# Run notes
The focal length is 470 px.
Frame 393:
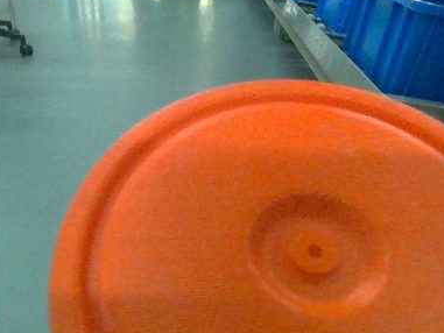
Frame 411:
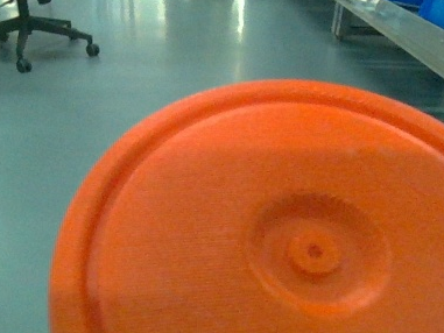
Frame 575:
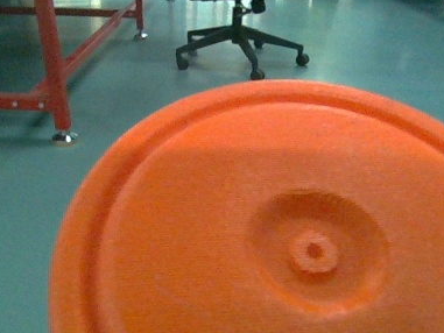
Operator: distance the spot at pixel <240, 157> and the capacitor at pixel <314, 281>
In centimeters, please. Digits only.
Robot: 2.2
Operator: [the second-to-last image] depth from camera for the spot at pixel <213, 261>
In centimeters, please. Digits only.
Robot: 7.2
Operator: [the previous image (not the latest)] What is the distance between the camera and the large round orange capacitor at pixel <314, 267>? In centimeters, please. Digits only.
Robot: 7.0
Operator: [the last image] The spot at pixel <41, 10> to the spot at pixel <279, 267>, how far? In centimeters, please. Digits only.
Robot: 137.3
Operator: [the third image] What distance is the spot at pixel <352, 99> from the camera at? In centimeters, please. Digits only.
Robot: 7.5
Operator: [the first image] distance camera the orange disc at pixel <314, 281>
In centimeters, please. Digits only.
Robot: 7.3
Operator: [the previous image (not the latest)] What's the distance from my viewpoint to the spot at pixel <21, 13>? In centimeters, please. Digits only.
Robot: 220.3
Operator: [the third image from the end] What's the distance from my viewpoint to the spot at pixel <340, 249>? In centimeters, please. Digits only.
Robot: 7.5
